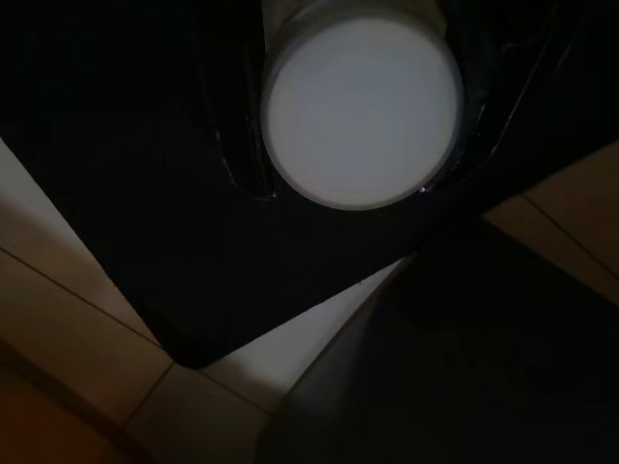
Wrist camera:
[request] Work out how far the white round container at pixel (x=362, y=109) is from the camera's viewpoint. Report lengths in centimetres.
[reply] Approximately 7.6 centimetres.
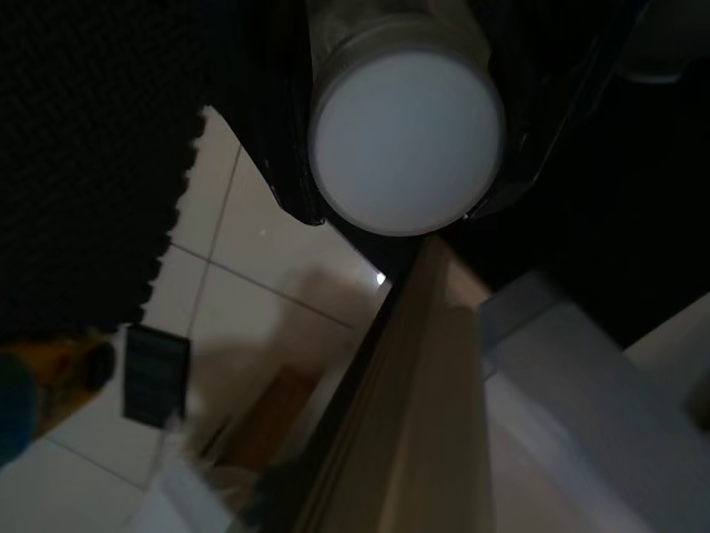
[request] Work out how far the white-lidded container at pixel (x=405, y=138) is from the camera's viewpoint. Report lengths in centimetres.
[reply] Approximately 7.0 centimetres.
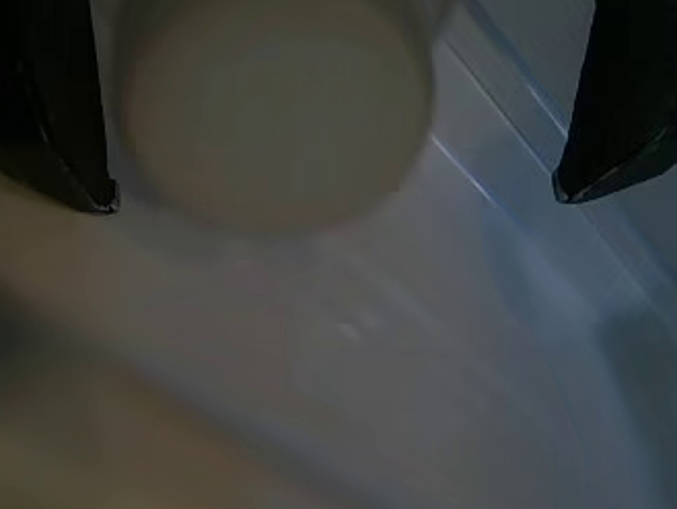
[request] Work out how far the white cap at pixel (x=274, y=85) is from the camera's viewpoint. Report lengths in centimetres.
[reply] Approximately 8.9 centimetres.
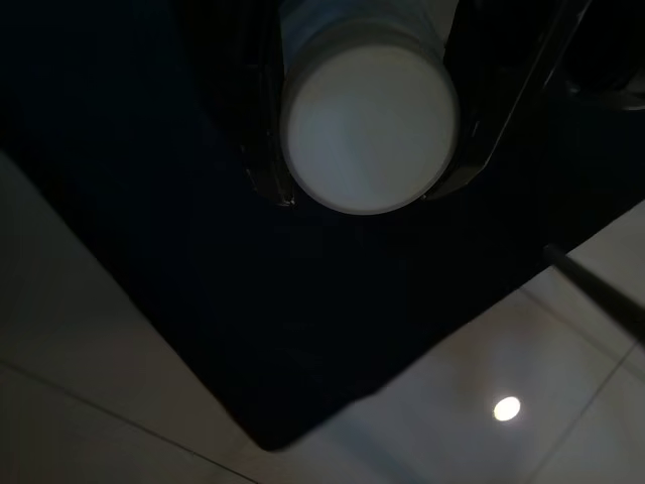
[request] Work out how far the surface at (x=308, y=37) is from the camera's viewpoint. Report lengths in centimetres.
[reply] Approximately 7.4 centimetres.
